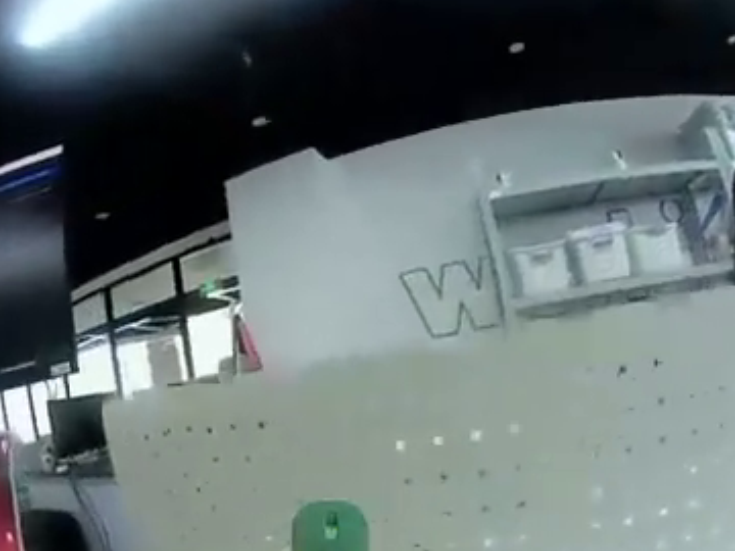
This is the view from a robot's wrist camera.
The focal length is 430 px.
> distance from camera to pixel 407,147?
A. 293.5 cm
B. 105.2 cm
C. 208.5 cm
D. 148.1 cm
A.
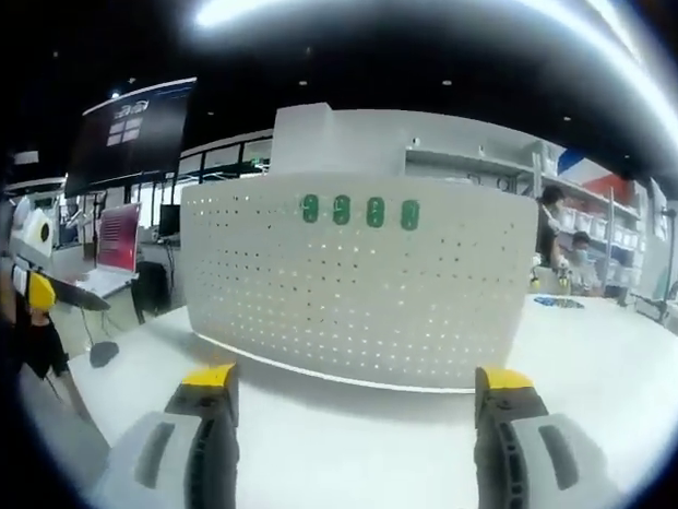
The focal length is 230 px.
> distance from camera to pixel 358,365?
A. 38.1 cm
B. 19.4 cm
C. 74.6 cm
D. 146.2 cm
A.
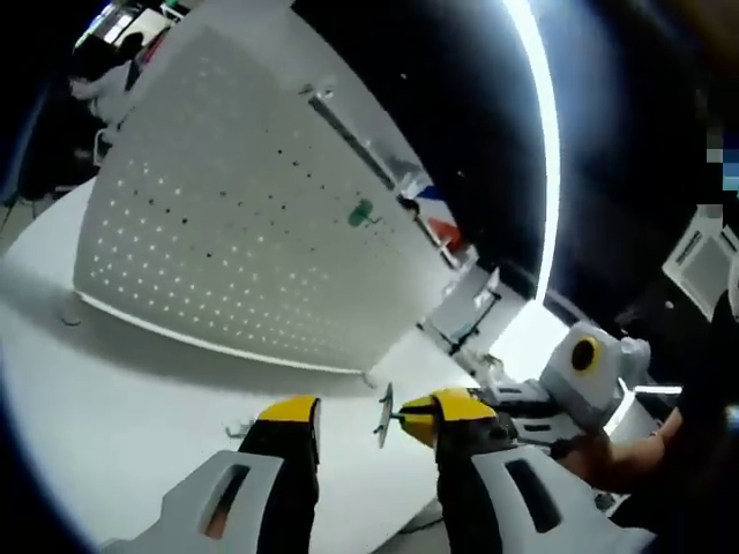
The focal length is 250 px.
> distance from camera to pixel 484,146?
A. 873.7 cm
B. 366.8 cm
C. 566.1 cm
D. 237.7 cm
D.
